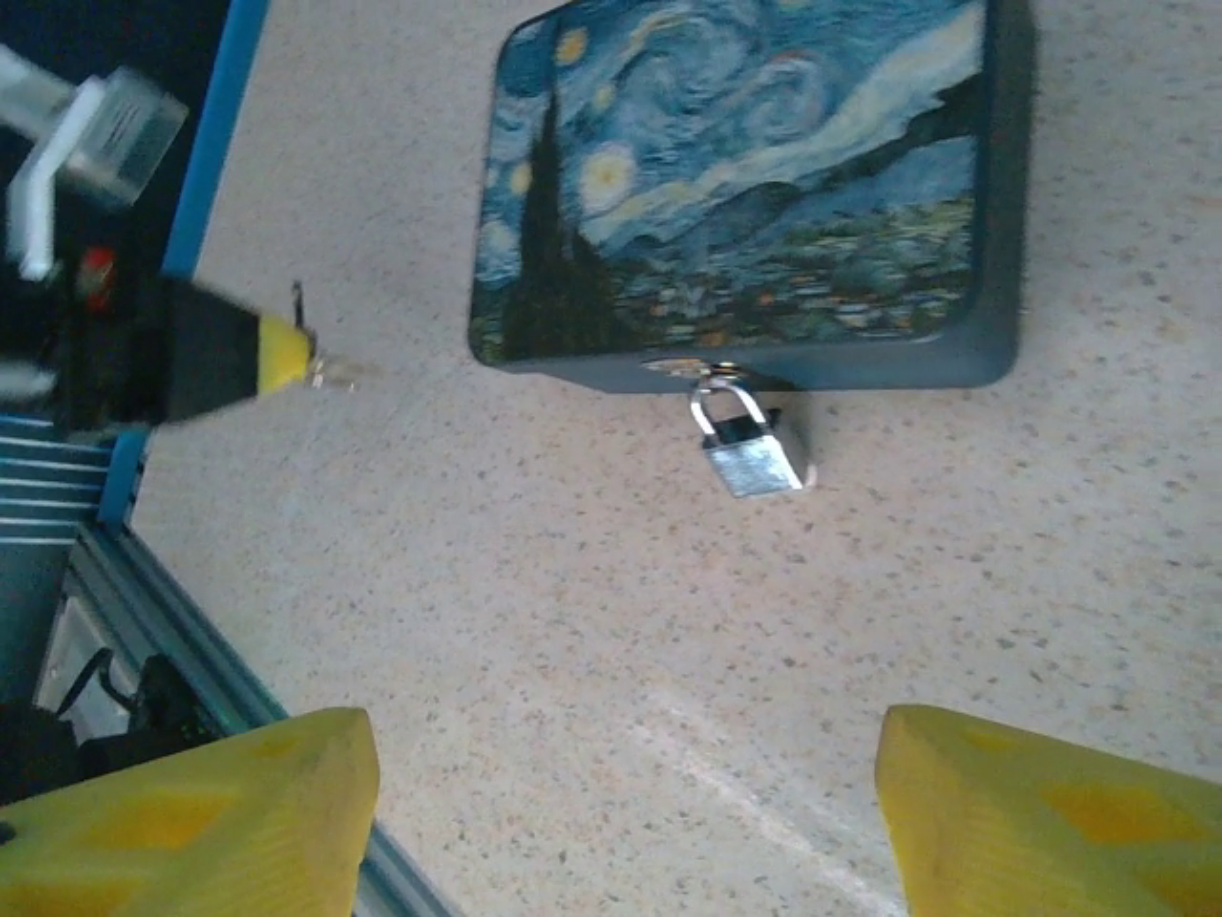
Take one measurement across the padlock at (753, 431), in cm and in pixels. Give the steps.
True span ≈ 2.8 cm
Edges: (711, 460), (779, 414)
Span in the image = √((779 - 711)² + (460 - 414)²) = 82 px
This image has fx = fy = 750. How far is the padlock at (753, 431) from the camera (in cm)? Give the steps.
Depth = focal length · true span / span in the image = 750 · 2.8 / 82 = 25.6 cm
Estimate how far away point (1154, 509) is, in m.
0.206
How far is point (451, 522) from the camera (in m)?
0.380
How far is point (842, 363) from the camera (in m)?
0.218
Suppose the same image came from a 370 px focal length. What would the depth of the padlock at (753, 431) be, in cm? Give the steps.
Depth = focal length · true span / span in the image = 370 · 2.8 / 82 = 12.6 cm
